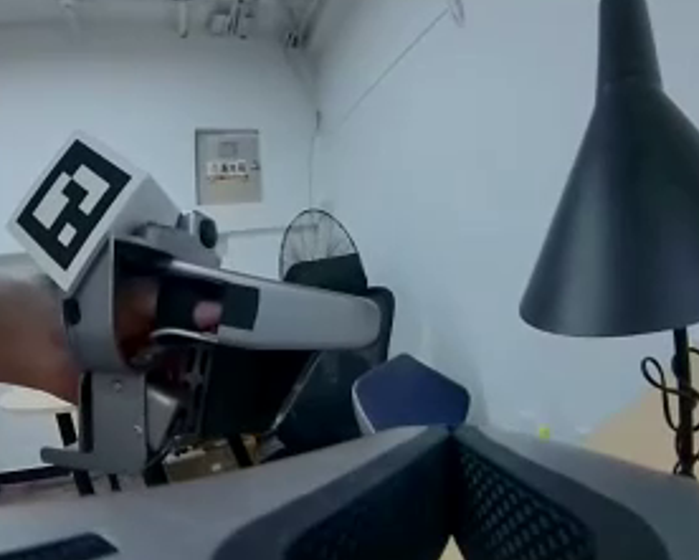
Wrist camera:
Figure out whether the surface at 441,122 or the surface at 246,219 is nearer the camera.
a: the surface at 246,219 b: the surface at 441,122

b

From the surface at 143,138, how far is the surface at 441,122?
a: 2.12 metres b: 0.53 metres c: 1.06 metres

a

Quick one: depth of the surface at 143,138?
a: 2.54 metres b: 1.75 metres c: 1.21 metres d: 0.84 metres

a

